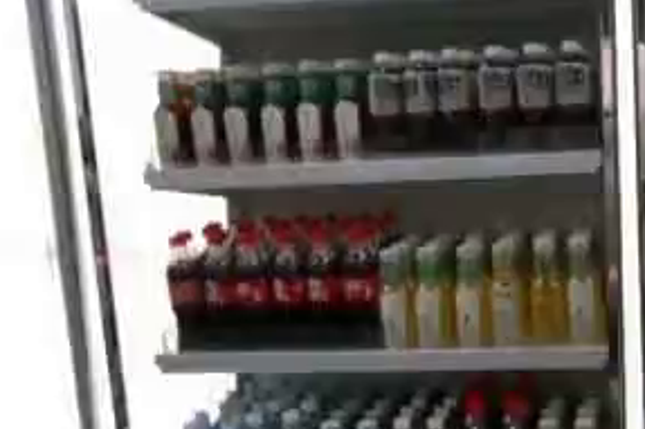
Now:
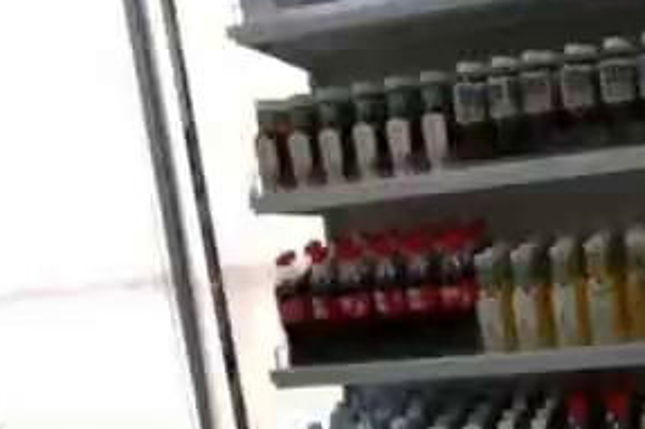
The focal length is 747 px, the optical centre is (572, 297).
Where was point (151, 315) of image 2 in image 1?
[29, 288]
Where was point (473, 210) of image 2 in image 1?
[381, 202]
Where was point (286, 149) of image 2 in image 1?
[188, 124]
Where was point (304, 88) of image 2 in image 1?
[212, 63]
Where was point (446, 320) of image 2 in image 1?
[346, 312]
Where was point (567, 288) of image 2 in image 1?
[472, 288]
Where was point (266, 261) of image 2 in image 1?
[157, 243]
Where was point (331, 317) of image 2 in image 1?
[226, 302]
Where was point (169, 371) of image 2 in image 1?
[46, 349]
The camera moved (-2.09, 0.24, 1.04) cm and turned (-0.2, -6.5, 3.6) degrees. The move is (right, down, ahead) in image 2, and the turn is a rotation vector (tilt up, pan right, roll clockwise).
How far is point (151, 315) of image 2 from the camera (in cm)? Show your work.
Match in image 1: (29, 288)
Lens distortion: too large to triangulate
Depth ≈ 233.7 cm
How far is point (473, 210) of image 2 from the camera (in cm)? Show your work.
Match in image 1: (381, 202)
Lens distortion: small
Without the rotation = (381, 202) rotated by (0.2, 6.5, -3.6) degrees = (464, 211)
Shift in x = 464 - 473 = -9 px, too small to triangulate
Depth ≈ 173.6 cm
